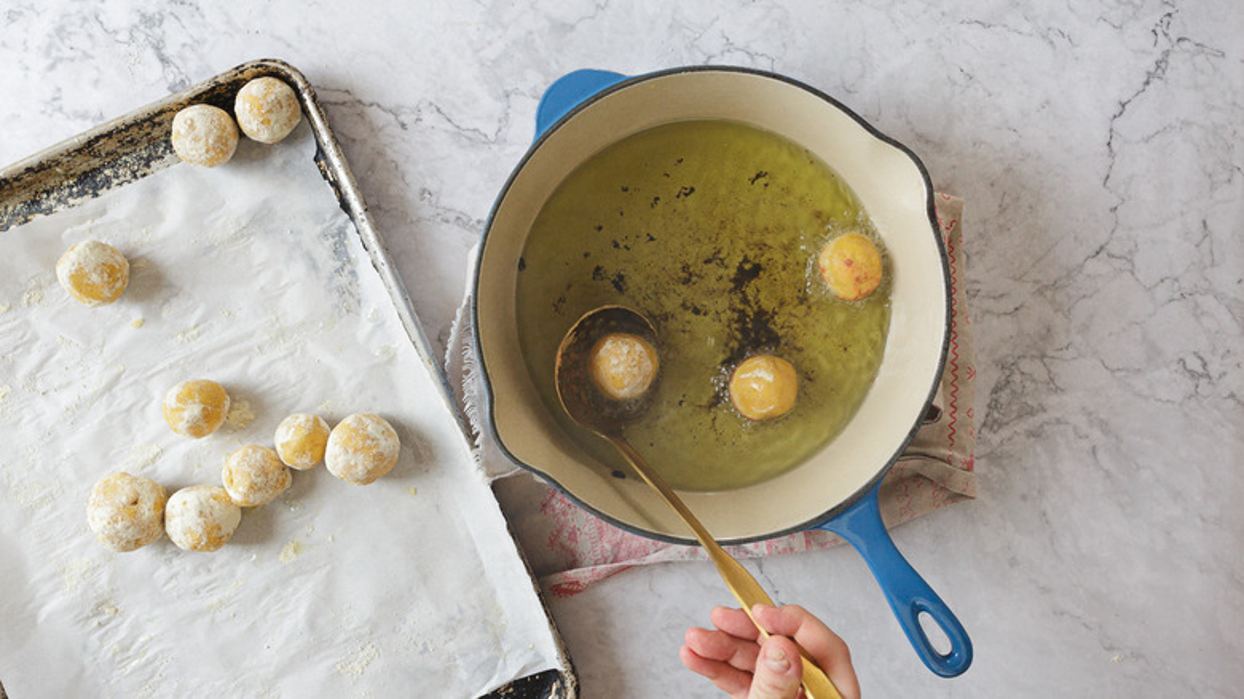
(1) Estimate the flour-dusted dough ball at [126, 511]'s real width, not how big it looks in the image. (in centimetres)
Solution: 4.8
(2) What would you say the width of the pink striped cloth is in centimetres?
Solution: 31.2
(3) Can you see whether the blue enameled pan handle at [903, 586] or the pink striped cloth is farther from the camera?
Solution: pink striped cloth
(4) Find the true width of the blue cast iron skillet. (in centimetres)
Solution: 26.0
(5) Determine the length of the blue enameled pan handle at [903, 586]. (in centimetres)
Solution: 11.2
